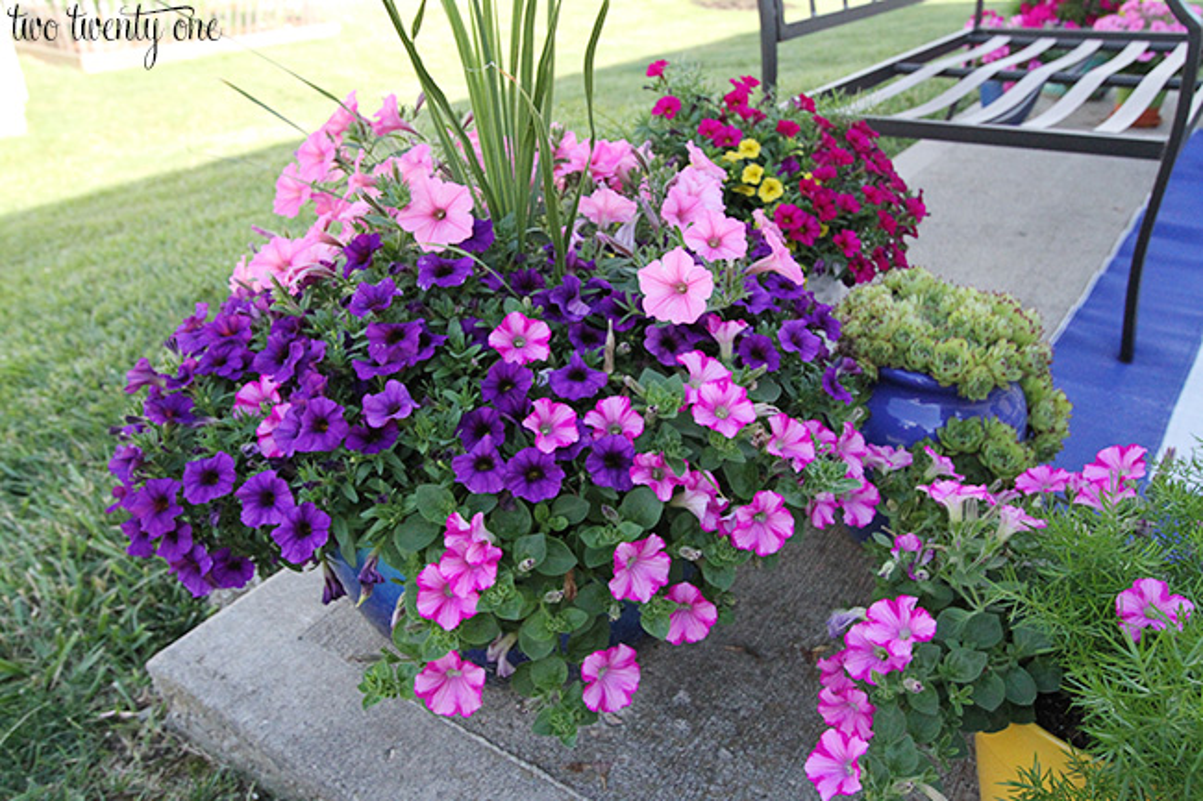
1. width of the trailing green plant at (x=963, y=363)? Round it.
0.3 metres
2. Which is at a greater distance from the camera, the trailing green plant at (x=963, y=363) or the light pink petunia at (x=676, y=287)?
The trailing green plant
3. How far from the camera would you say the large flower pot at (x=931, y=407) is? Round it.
1.4 metres
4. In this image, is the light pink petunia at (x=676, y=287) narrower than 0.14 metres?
Yep
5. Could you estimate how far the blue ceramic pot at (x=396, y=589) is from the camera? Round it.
1.2 metres
